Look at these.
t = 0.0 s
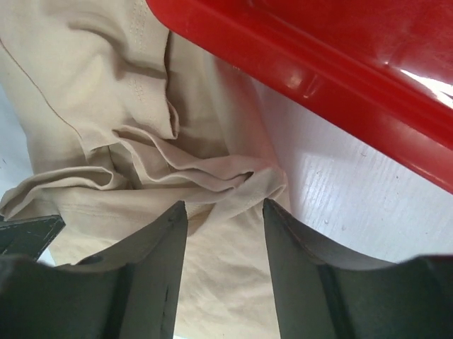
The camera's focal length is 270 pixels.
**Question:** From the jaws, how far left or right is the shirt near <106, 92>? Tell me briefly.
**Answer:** 0.084 m left, more or less.

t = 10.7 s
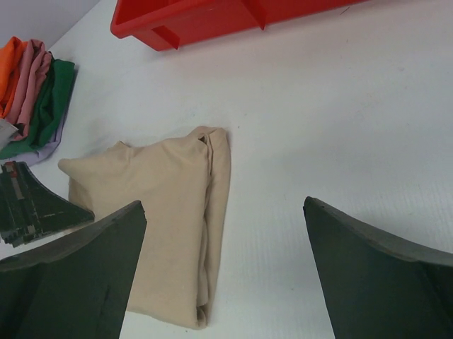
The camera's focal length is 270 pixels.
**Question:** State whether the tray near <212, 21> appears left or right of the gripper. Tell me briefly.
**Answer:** Confirmed: left.

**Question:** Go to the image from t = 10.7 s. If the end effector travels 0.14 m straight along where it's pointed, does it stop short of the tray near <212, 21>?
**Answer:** yes

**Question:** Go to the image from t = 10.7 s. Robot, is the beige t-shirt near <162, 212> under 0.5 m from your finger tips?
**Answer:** yes

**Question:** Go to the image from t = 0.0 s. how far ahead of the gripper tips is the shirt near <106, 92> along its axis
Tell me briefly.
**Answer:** About 0.086 m, forward only.

